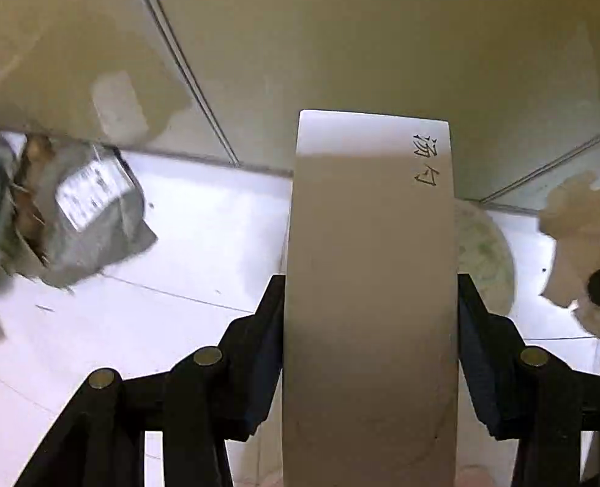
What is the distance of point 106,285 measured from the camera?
0.555 m

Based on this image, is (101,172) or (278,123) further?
(101,172)

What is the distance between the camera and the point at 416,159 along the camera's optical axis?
0.109m

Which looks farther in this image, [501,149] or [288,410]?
[501,149]

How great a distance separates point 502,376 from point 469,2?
0.556 feet

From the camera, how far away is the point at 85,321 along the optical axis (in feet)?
1.804

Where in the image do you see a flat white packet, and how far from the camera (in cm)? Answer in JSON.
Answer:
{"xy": [371, 286], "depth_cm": 10.1}

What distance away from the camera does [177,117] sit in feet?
1.254

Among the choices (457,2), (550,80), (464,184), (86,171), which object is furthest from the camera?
(86,171)

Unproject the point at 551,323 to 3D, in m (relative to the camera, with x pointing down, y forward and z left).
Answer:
(0.153, 0.527, -0.417)

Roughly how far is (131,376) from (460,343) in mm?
579

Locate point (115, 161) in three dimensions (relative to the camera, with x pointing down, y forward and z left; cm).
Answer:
(-11.6, 53.8, 29.9)

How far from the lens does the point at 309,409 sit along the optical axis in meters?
0.094

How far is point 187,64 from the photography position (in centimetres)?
26.1

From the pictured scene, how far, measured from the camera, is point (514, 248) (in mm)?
538

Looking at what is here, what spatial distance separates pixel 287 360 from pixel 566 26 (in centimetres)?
20.1

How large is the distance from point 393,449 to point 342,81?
0.782 feet

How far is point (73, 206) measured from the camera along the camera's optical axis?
496mm
